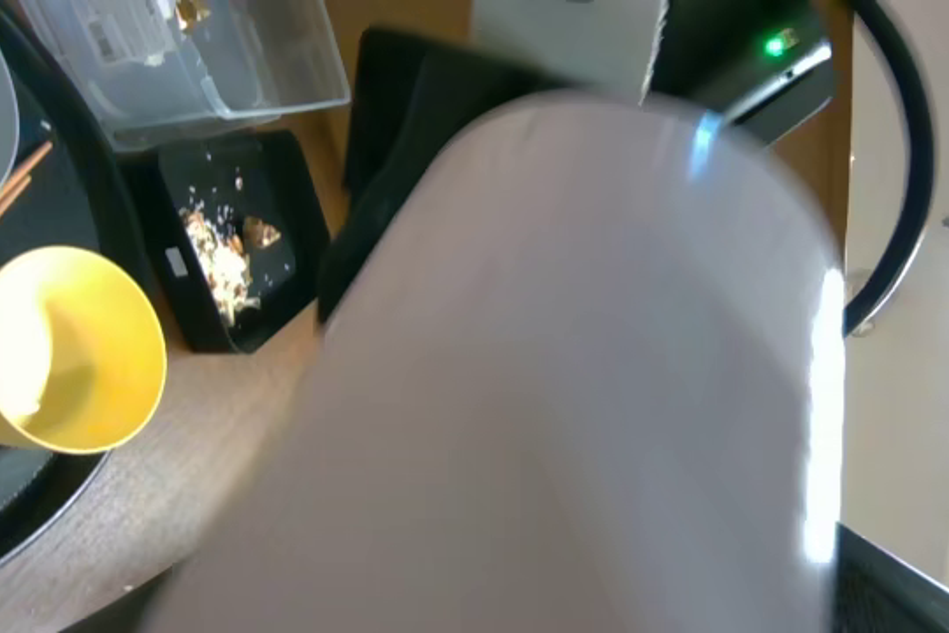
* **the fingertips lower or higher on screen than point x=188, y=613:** Higher.
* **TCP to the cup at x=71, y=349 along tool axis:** 0.245 meters.
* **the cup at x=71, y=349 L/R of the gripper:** Left.
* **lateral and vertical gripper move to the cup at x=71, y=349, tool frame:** Left: 0.301 meters / down: 0.105 meters.
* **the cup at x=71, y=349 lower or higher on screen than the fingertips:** Higher.
